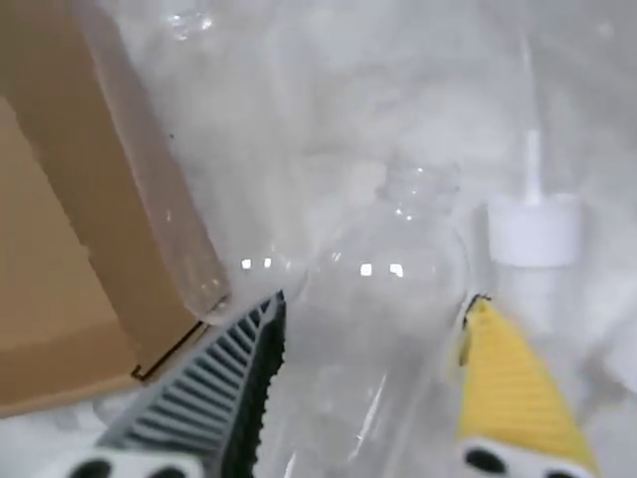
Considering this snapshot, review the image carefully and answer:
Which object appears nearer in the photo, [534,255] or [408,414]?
[534,255]

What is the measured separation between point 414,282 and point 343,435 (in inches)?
2.62

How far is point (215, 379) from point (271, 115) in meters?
0.079

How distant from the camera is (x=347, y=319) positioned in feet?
0.496

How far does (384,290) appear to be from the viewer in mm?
145

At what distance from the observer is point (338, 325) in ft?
0.501

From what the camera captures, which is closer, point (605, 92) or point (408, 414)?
point (605, 92)

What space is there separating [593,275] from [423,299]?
48 millimetres

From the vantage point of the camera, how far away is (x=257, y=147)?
14.1 centimetres

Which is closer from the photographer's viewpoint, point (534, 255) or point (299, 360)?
point (534, 255)

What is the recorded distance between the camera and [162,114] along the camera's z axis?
0.144 m

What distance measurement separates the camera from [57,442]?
209 mm

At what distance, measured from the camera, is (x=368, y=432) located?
163mm

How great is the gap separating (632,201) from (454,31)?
66 millimetres

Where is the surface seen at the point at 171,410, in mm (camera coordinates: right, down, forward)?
(-26, 33, 85)

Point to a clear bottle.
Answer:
(388, 270)

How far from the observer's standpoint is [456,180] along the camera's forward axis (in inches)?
5.10

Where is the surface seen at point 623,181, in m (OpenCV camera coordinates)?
(0.083, -0.014, 0.120)
